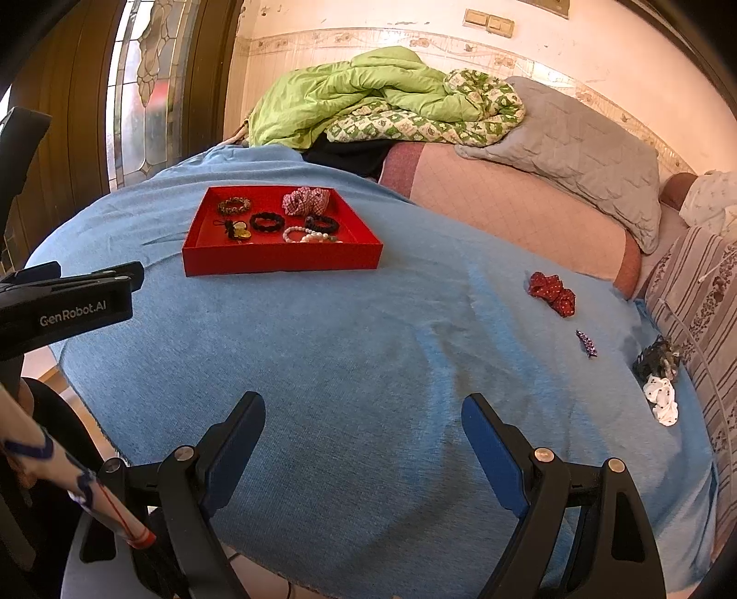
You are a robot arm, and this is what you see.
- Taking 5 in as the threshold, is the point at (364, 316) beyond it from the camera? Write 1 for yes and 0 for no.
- 1
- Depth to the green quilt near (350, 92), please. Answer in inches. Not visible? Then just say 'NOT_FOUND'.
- Approximately 25.0 in
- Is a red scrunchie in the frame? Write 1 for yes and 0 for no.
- 1
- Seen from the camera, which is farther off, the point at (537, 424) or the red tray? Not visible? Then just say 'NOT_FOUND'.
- The red tray
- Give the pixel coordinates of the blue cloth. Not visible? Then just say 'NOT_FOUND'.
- (346, 346)
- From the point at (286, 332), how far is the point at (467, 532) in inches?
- Approximately 8.3 in
